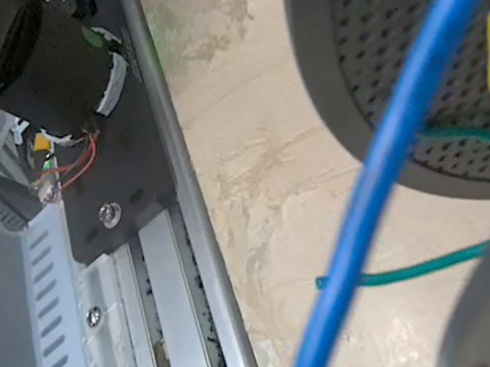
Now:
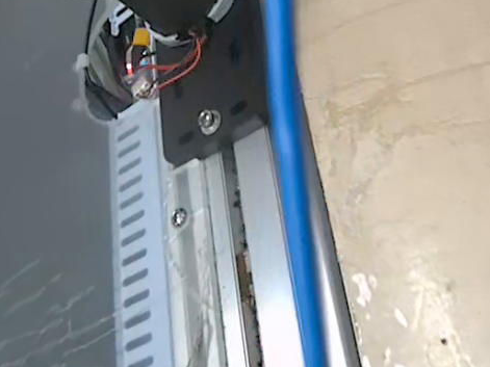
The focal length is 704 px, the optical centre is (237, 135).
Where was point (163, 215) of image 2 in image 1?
[79, 317]
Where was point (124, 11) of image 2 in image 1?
[20, 122]
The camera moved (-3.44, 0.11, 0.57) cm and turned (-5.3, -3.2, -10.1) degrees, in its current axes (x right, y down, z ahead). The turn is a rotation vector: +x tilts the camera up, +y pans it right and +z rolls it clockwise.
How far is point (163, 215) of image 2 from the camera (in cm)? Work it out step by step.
Match in image 1: (79, 317)
Lens distortion: small, but non-square pixels can throw off triangulation
Estimated depth: about 37.8 cm
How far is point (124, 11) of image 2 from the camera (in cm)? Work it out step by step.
Match in image 1: (20, 122)
Lens distortion: small, but non-square pixels can throw off triangulation
Estimated depth: about 47.2 cm
